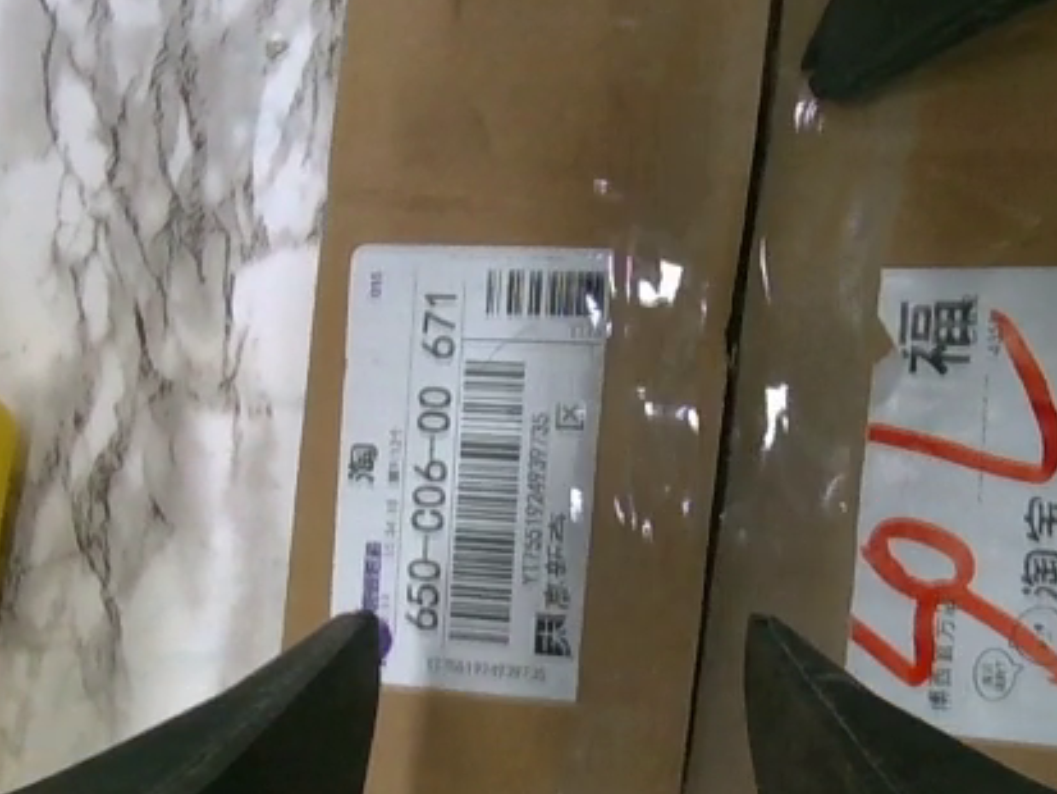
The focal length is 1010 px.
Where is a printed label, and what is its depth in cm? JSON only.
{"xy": [989, 615], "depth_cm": 15.5}
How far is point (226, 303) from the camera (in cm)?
27.9
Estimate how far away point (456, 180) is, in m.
0.168
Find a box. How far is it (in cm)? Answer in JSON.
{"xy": [551, 78], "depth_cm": 16.5}
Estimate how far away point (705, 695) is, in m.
0.162
